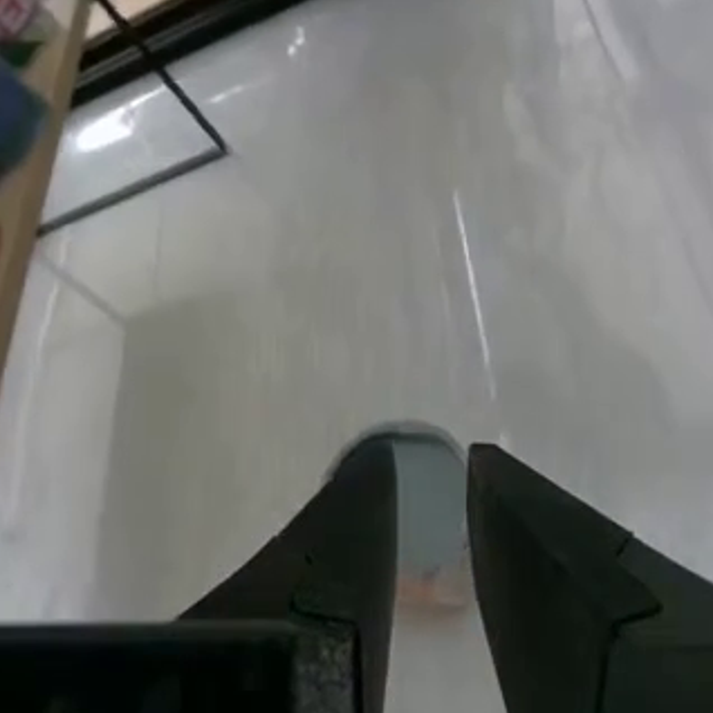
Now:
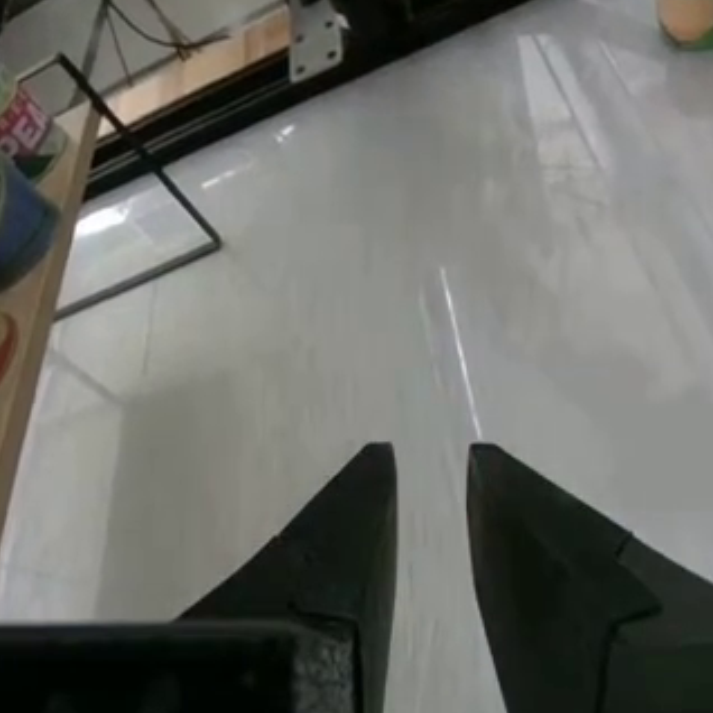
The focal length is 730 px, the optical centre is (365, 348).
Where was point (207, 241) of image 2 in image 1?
[211, 146]
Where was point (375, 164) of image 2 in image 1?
[394, 64]
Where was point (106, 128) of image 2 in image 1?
[104, 21]
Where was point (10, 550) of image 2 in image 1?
[7, 467]
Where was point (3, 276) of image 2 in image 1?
out of view
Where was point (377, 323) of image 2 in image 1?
[393, 236]
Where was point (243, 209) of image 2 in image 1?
[249, 114]
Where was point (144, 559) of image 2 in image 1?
[144, 480]
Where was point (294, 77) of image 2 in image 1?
out of view
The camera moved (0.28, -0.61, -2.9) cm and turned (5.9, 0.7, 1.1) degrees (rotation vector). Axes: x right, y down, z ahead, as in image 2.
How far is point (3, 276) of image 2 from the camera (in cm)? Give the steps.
In image 1: out of view, so can't triangulate
Depth by eye ~ 36.2 cm
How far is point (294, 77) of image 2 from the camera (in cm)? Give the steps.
In image 1: out of view, so can't triangulate
Depth by eye ~ 62.8 cm
